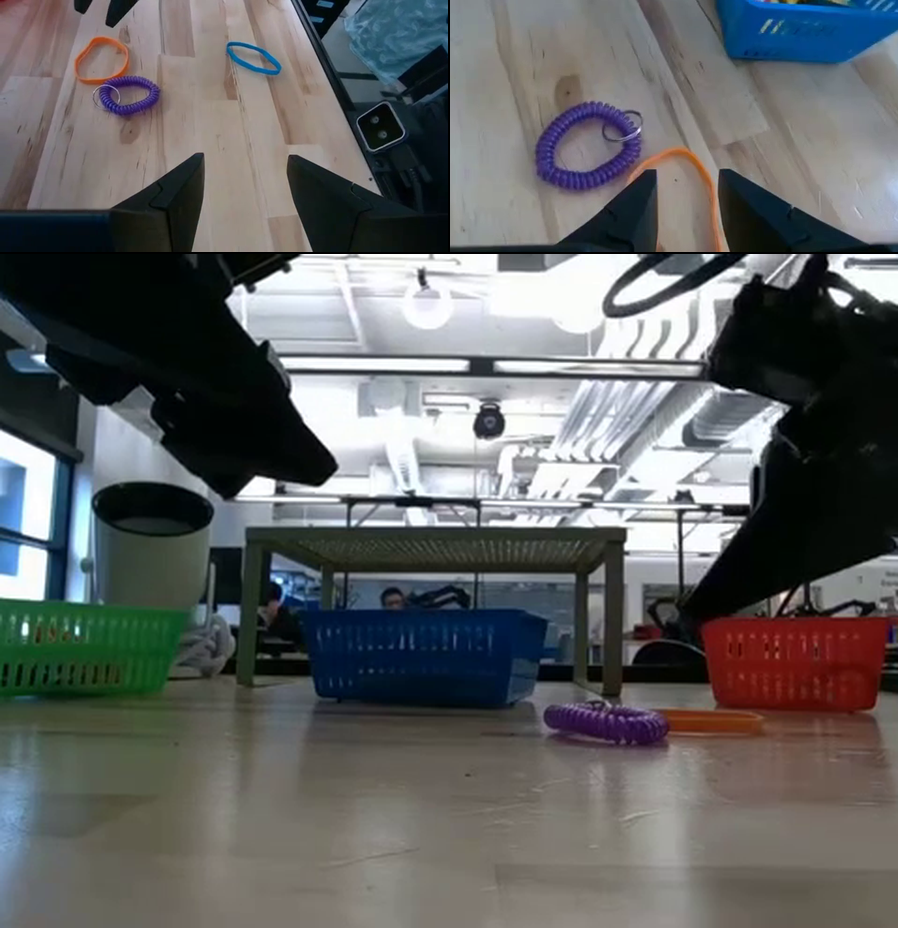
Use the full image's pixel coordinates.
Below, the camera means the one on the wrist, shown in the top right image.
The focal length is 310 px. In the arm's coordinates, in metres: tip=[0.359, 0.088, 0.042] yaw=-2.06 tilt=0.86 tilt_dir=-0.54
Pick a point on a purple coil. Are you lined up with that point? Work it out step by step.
Purple coil: at (586, 147)
Going straight down, the gripper lands at: (678, 213)
Error right in the image ≈ -0.050 m
Error up in the image ≈ 0.035 m
Image right, in the arm's axes = (cos(yaw), sin(yaw)) = (cos(-2.06), sin(-2.06)) = (-0.470, -0.883)
Image up, in the arm's axes = (-sin(yaw), cos(yaw)) = (0.883, -0.470)
Move = error right × image right + error up × image up = -0.050 × (-0.470, -0.883) + 0.035 × (0.883, -0.470) = (0.054, 0.028) m
Goal = tip + move = (0.359, 0.088) + (0.054, 0.028) = (0.413, 0.116) m
Distance to move = √(0.054² + 0.028²) = 0.061 m
Lined up (within 0.02 m)? 0.061 ≥ 0.02, so no
